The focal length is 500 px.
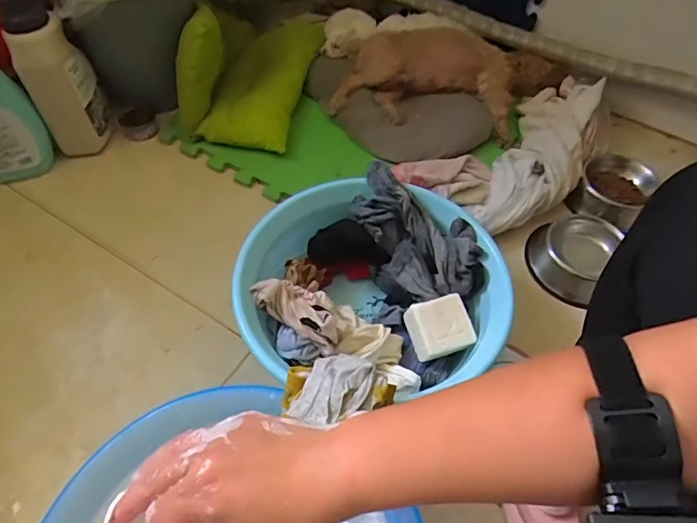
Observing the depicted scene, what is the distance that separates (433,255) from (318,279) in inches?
6.62

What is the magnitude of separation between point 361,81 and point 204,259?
46.8cm

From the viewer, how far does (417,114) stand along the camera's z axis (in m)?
1.005

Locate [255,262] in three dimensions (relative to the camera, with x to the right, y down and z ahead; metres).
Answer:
(-0.121, 0.001, 0.656)

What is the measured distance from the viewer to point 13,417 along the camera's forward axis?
0.652 m

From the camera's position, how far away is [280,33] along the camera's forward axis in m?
1.148

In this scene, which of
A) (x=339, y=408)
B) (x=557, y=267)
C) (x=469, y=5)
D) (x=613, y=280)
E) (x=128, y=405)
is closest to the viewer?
(x=613, y=280)

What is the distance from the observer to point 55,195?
2.868 feet

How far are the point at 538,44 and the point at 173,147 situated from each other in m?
0.762

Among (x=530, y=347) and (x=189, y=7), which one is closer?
(x=530, y=347)

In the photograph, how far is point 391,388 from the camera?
20.27 inches

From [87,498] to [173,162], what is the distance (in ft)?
1.989

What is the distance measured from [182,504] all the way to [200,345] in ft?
1.504

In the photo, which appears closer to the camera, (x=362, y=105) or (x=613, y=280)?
(x=613, y=280)

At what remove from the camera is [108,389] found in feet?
2.220

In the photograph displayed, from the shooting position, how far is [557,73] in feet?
3.471

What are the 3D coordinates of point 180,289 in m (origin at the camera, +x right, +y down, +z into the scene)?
(-0.258, 0.042, 0.774)

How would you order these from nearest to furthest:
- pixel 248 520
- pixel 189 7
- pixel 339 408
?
pixel 248 520, pixel 339 408, pixel 189 7

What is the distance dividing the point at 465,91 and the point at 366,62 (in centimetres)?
20.9

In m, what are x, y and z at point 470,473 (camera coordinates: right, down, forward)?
(0.065, 0.112, 0.266)

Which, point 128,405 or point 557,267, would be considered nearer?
point 128,405

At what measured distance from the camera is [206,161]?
0.929 meters

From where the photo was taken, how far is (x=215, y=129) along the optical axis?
0.930 metres
